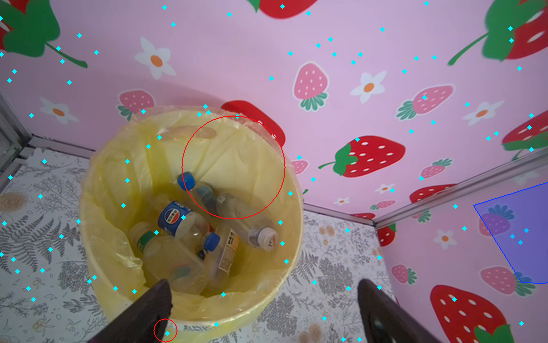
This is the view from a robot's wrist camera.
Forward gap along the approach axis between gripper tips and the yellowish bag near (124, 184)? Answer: 184mm
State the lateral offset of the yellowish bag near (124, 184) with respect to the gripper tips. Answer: left by 199mm
